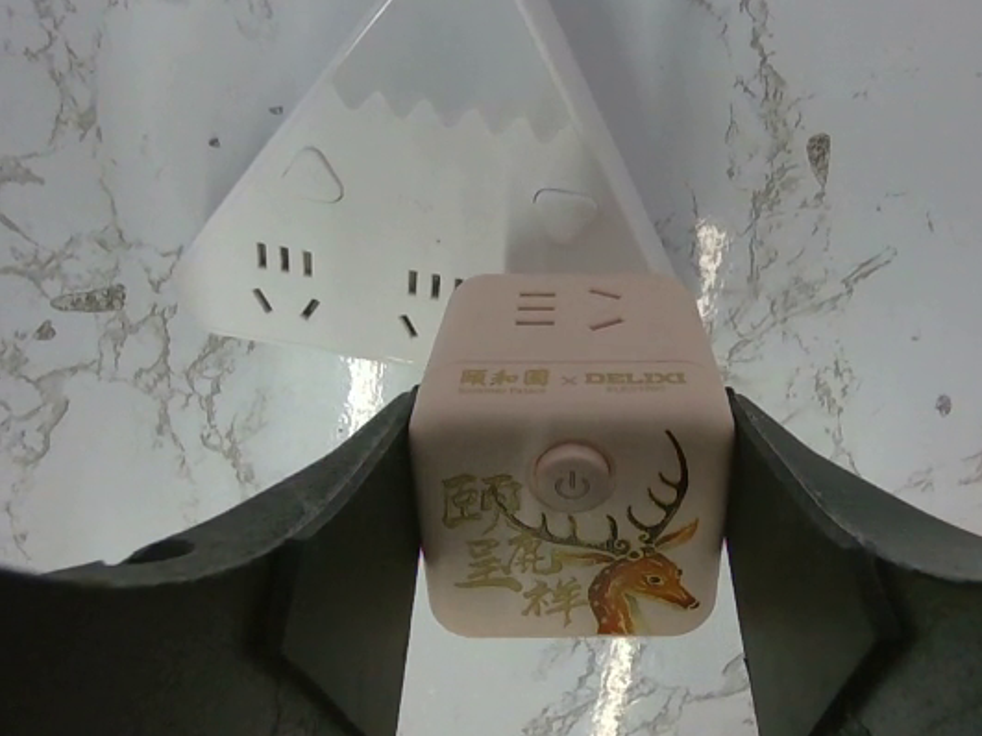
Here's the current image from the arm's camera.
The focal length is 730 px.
Q: After applying np.flipud to the image, which would appear lower, the white triangular power strip located at column 446, row 158 or the deer adapter located at column 574, row 413?
A: the white triangular power strip
Q: With a depth crop keeping only points closer than some threshold, which of the deer adapter located at column 574, row 413 or the white triangular power strip located at column 446, row 158 could be kept while the other is removed?
A: the deer adapter
Q: In a depth visualization where nearer surfaces are drawn brighter, which would appear darker, the deer adapter located at column 574, row 413 or the white triangular power strip located at column 446, row 158?
A: the white triangular power strip
